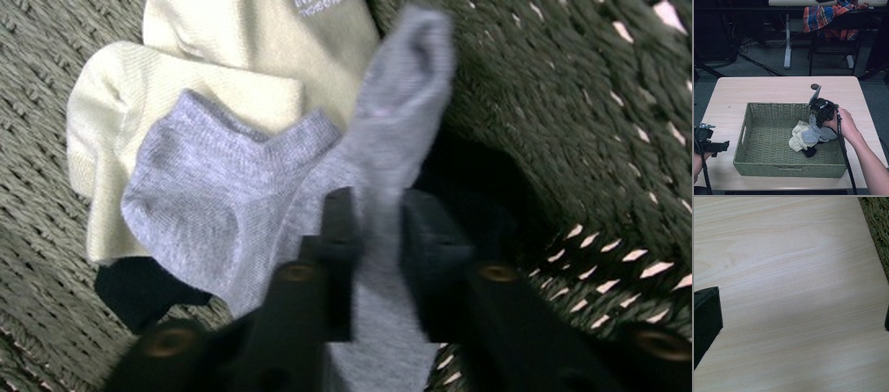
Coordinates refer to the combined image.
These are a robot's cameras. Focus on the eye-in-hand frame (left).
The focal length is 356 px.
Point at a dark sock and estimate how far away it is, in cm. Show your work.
Position in the image: (134, 289)
Opposite edges: (138, 257), (163, 314)
Apparent size = sqrt((163 - 138)**2 + (314 - 257)**2) = 62 px
Real size ~ 2.5 cm
Distance = focal length * real size / apparent size = 356 * 2.5 / 62 = 14.4 cm
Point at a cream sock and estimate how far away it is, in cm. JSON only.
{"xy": [163, 90], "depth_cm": 13.0}
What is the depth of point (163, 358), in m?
0.05
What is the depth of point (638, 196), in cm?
10.6
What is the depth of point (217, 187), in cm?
12.9
